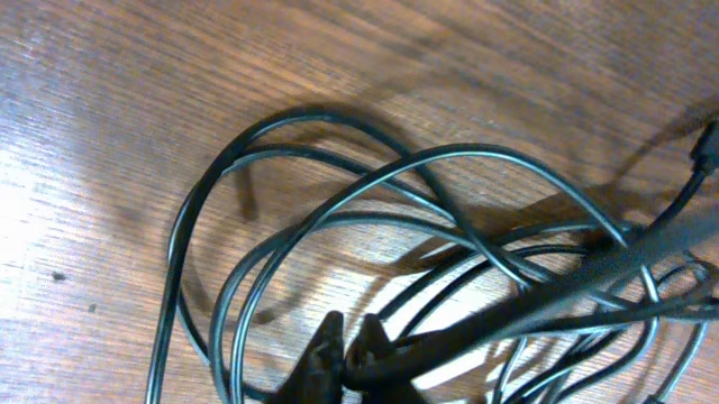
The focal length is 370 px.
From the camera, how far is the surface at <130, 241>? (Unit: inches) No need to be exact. 4
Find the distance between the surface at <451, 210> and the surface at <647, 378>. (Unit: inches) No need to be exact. 6
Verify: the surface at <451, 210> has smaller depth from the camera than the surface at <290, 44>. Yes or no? no
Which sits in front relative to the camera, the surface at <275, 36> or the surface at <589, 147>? surface at <275, 36>
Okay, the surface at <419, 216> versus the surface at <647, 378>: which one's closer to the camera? surface at <419, 216>
